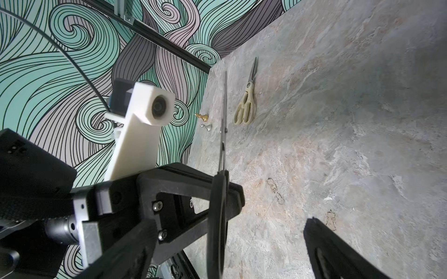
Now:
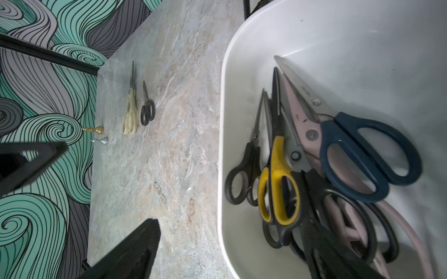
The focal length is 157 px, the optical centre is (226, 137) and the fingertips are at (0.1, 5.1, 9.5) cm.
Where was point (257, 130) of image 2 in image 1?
out of view
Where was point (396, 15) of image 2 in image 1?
out of view
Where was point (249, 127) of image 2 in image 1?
out of view
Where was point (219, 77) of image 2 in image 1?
[411, 68]
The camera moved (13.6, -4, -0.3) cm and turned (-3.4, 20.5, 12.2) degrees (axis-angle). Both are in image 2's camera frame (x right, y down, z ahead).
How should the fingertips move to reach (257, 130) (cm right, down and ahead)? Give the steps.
In image 1: out of view, so can't triangulate
Depth by eye ~ 19.2 cm
Right of the camera = (x - centre x) * depth / focal length = (257 - 226) * 19.2 / 157 = 3.8 cm
Down from the camera = (y - centre y) * depth / focal length = (130 - 137) * 19.2 / 157 = -0.9 cm
Offset = (right, down, depth) - fingertips = (3.8, -0.9, 19.2) - (0.1, 5.1, 9.5) = (3.7, -6.0, 9.7) cm
Would the fingertips close on that exact spot? no
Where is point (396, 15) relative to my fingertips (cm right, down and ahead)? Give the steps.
In image 1: out of view, so can't triangulate
Depth by eye ~ 12.5 cm
Right of the camera ~ 13.6 cm
Down from the camera ~ -9.1 cm
Offset = (right, down, depth) - fingertips = (13.6, -9.1, 12.5) - (0.1, 5.1, 9.5) = (13.5, -14.2, 3.0) cm
Would the fingertips close on that exact spot? no
